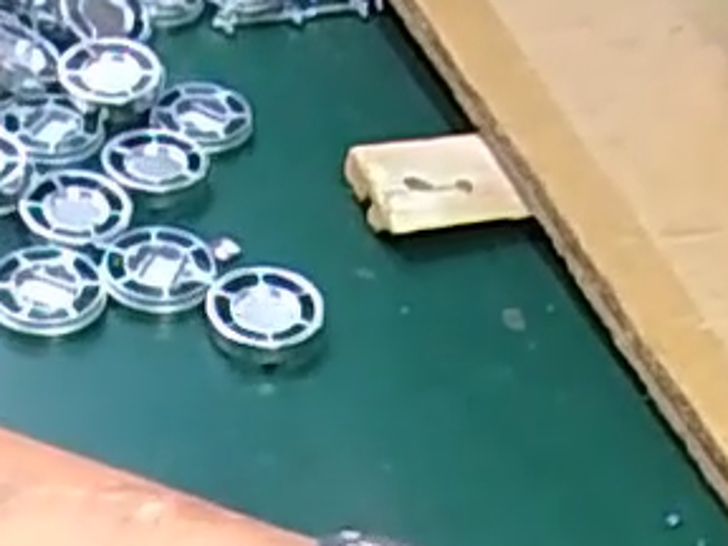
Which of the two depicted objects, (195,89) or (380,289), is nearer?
(380,289)

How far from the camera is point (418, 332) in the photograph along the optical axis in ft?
1.669

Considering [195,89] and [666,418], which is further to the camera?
[195,89]

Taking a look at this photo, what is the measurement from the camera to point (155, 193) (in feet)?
1.738

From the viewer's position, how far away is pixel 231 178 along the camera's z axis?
21.82 inches

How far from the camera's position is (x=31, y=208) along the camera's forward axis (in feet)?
1.676

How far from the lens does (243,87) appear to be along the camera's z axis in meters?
0.589

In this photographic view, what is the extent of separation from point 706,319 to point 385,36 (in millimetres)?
230

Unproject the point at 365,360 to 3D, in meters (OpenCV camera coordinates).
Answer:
(0.000, 0.030, 0.496)

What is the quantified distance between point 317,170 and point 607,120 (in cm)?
11.5

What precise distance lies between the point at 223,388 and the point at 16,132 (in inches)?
5.44

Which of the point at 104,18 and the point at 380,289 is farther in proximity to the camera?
the point at 104,18

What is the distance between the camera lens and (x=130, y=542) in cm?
26.7

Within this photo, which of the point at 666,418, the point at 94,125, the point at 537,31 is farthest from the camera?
the point at 537,31

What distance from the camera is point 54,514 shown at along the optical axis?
27.5cm

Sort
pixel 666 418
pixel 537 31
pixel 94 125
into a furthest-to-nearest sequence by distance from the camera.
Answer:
pixel 537 31 > pixel 94 125 > pixel 666 418

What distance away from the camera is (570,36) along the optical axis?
61.8 centimetres

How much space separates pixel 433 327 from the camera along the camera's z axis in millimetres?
512

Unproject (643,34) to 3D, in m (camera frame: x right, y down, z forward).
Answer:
(0.120, -0.103, 0.643)

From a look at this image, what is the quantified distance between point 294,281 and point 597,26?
0.702 feet

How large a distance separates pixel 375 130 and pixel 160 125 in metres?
0.085

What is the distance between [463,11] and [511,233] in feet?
0.374

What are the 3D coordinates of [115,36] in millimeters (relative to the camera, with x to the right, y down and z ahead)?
(-100, -95, 583)
